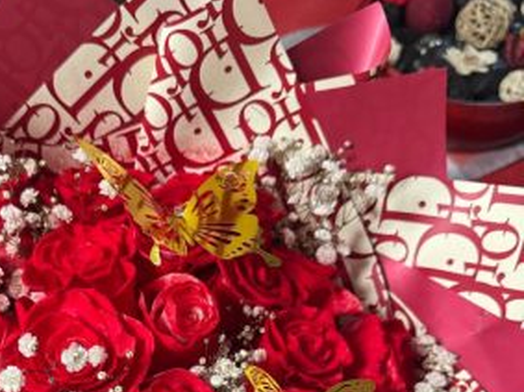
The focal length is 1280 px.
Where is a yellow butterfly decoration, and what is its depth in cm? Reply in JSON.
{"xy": [199, 215], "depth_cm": 62.1}
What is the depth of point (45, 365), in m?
0.61
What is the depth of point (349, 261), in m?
0.71
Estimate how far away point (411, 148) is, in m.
0.69
